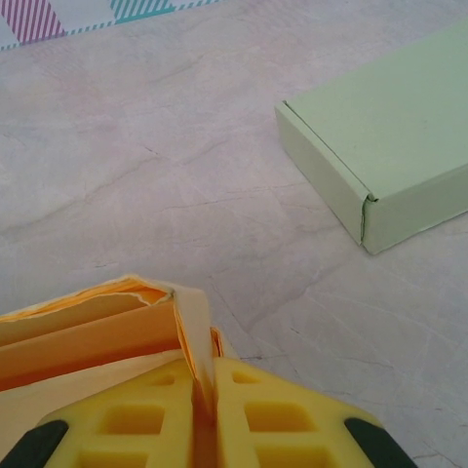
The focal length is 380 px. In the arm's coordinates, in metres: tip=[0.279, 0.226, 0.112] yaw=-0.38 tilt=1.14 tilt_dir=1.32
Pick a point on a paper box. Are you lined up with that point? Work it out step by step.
Paper box: pixel (37, 340)
Spot straight below the gripper: (204, 379)
Error right in the image ≈ -0.047 m
Error up in the image ≈ 0.013 m
Image right, in the arm's axes = (cos(yaw), sin(yaw)) = (cos(-0.38), sin(-0.38)) = (0.929, -0.371)
Image up, in the arm's axes = (-sin(yaw), cos(yaw)) = (0.371, 0.929)
Move = error right * image right + error up * image up = -0.047 * (0.929, -0.371) + 0.013 * (0.371, 0.929) = (-0.039, 0.030) m
New position = tip + move = (0.279, 0.226) + (-0.039, 0.030) = (0.240, 0.256) m
Distance to move = sqrt((-0.039)^2 + 0.030^2) = 0.049 m
Lined up (within 0.02 m)? 0.049 >= 0.02, so no
